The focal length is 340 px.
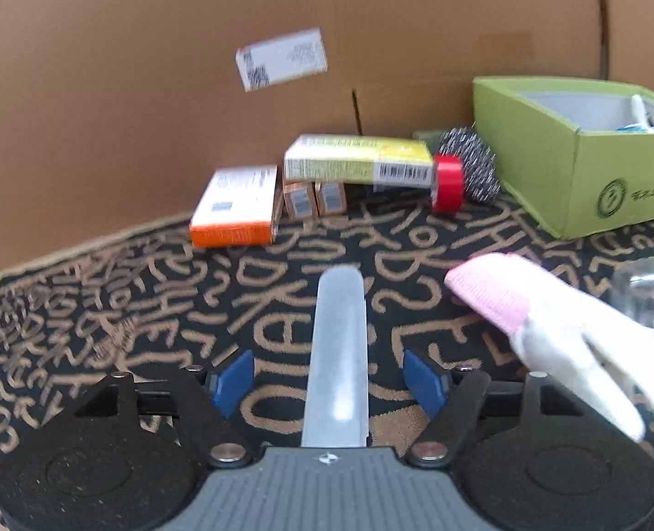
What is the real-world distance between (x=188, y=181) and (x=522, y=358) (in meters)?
0.342

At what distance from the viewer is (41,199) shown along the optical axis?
0.322 meters

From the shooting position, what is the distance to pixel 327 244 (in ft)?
0.845

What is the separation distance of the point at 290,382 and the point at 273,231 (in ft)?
0.459

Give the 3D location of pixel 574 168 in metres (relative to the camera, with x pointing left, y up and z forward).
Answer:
(-0.162, 0.064, 0.174)

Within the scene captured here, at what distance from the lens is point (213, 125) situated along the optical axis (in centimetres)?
30.5

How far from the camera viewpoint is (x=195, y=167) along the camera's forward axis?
331mm

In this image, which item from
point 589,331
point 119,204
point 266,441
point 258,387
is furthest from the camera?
point 119,204

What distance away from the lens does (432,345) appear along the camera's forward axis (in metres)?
0.171

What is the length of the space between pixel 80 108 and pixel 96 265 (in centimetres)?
17.4

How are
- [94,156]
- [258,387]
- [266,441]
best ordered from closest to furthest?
[266,441], [258,387], [94,156]

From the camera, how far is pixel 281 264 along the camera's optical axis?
248 millimetres

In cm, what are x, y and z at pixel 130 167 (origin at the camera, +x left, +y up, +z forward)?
(21.5, 10.8, 31.9)

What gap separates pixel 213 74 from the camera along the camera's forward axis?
27.2 cm

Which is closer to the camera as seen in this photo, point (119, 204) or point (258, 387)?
point (258, 387)

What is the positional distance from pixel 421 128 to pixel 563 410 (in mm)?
315

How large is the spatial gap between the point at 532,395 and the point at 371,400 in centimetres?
9.1

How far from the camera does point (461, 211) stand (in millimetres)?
261

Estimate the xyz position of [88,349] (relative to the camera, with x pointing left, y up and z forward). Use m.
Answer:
(0.184, -0.064, 0.210)

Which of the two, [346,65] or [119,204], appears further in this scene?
[119,204]

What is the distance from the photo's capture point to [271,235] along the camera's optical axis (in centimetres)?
26.6

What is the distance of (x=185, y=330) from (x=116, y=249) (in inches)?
7.35

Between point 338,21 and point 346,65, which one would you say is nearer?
point 338,21
